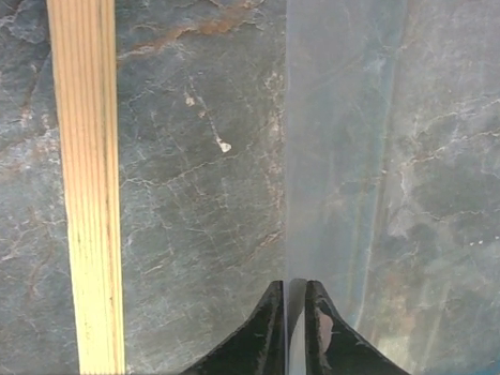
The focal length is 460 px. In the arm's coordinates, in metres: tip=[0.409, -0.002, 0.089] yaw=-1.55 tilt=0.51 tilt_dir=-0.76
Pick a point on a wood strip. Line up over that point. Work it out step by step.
Wood strip: at (96, 156)
Spot straight below the gripper: (233, 191)
Gap right in the picture ≈ -0.053 m
Gap up in the picture ≈ 0.028 m
Picture right, in the arm's axes = (cos(yaw), sin(yaw)) = (cos(-1.55), sin(-1.55)) = (0.021, -1.000)
Picture up, in the arm's axes = (-sin(yaw), cos(yaw)) = (1.000, 0.021)
Move = gap right * picture right + gap up * picture up = -0.053 * (0.021, -1.000) + 0.028 * (1.000, 0.021) = (0.027, 0.054) m
Goal = tip + move = (0.409, -0.002) + (0.027, 0.054) = (0.436, 0.052) m
Distance to move = sqrt(0.027^2 + 0.054^2) = 0.060 m
Lined up already (within 0.02 m)? 0.060 >= 0.02, so no
